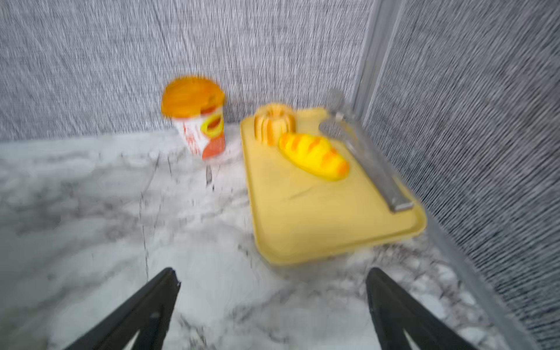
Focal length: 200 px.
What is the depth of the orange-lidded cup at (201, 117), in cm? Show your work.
Real size ≈ 8.6 cm
Endpoints: (164, 117), (223, 117)
Size in pixels = 223 − 164 = 59 px
Depth = focal length × real size ÷ size in pixels = 200 × 8.6 ÷ 59 = 29.2 cm
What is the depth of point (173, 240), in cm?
25.0
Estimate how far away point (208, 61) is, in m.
0.37
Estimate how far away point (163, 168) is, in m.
0.35
